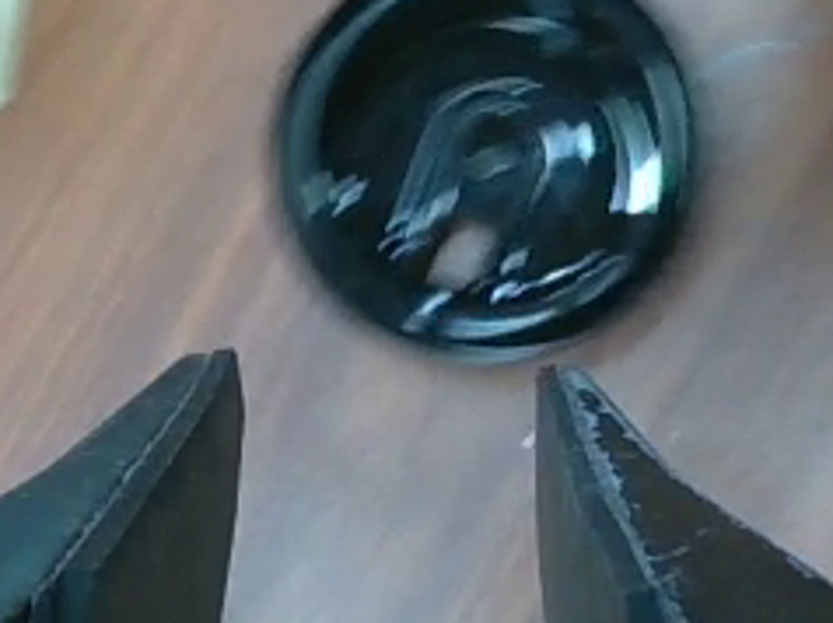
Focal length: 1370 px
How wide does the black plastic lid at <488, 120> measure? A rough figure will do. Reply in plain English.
In reality, the black plastic lid at <488, 120> is 8 cm wide.
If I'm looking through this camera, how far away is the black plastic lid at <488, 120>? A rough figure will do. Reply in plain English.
Relative to the camera, the black plastic lid at <488, 120> sits at a depth of 29 cm.
